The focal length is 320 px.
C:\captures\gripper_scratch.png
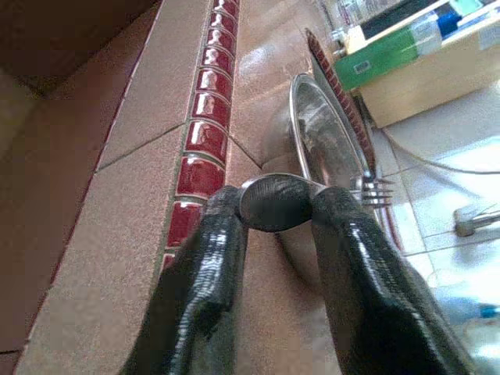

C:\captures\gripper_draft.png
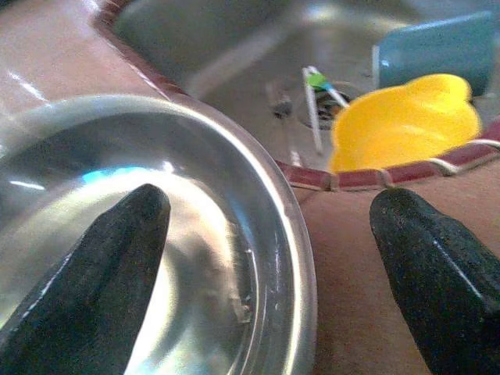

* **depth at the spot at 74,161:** 14.4 cm
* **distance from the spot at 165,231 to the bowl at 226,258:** 3.1 cm
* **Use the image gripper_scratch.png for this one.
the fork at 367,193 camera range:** 27.0 cm
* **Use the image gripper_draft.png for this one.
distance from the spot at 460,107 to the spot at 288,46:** 30.0 cm
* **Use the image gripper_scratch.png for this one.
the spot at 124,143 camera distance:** 17.9 cm
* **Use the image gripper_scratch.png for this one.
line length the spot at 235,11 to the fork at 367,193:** 18.1 cm
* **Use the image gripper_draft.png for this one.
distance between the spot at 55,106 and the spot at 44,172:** 3.2 cm
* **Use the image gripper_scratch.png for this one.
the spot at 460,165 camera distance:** 64.4 cm
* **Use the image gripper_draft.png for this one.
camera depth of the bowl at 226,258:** 11.6 cm
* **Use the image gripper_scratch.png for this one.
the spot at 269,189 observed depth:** 10.4 cm
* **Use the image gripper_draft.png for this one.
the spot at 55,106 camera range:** 13.3 cm
